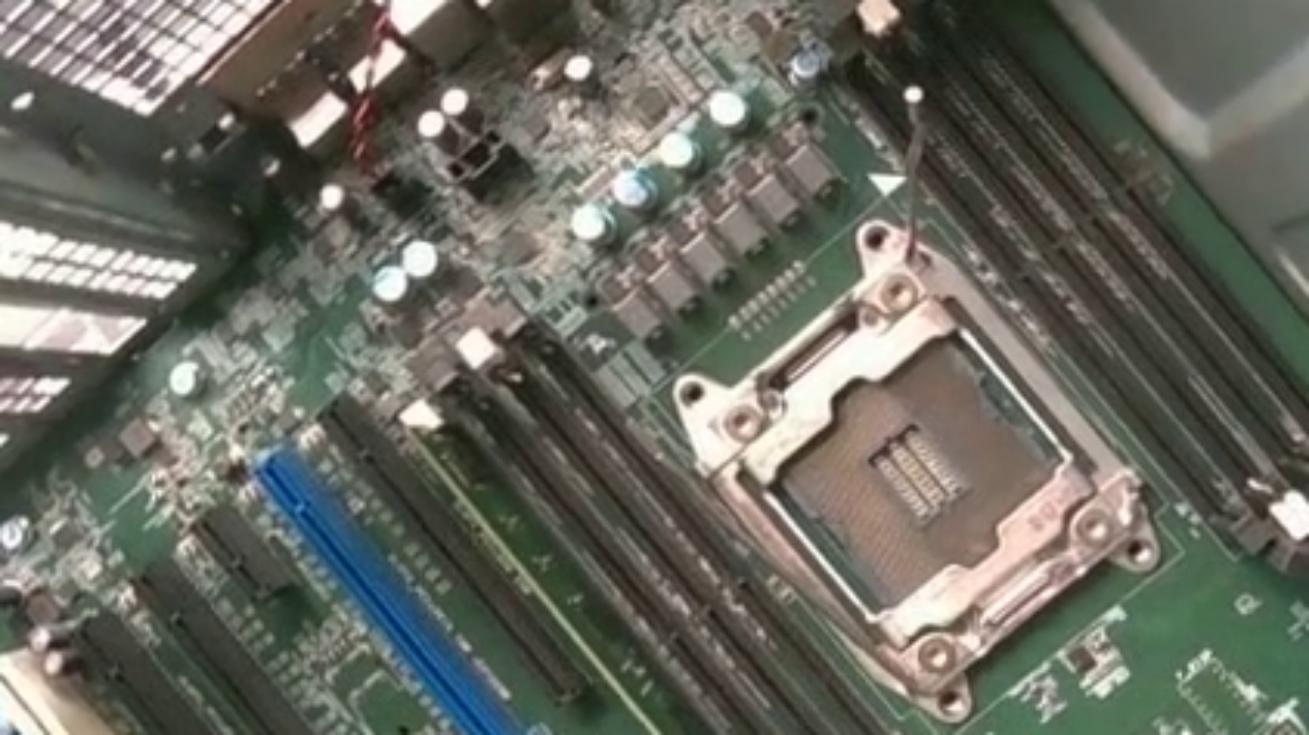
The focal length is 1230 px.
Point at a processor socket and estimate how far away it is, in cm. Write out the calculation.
Location: (904, 457)
Endpoints: (803, 336), (1033, 612)
Size in pixels = sqrt((1033 - 803)**2 + (612 - 336)**2) = 359 px
True size ~ 8.2 cm
Depth = focal length * true size / size in pixels = 1230 * 8.2 / 359 = 28.1 cm
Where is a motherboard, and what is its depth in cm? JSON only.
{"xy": [764, 386], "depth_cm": 28.3}
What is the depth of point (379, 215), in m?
0.291
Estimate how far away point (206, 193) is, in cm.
28.0
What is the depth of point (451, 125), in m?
0.283
